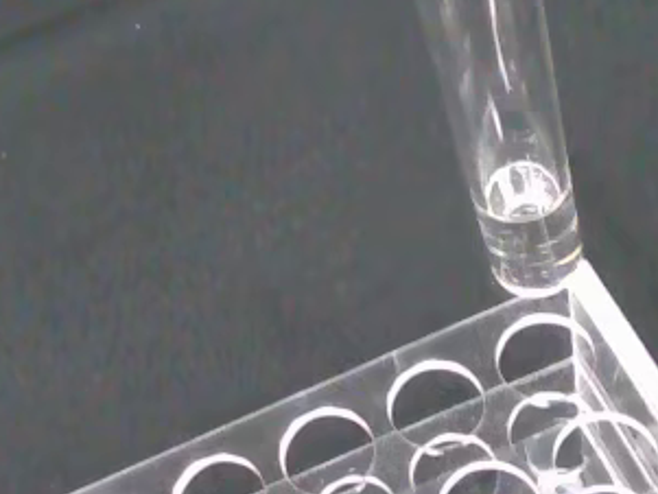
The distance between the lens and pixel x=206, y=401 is 36.5 cm.
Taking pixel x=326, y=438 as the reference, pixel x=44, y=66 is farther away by 11.4 cm.
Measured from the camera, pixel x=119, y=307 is 38.7 cm away.
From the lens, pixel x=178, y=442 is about 36.0 cm away.
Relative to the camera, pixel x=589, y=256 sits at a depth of 36.7 cm.
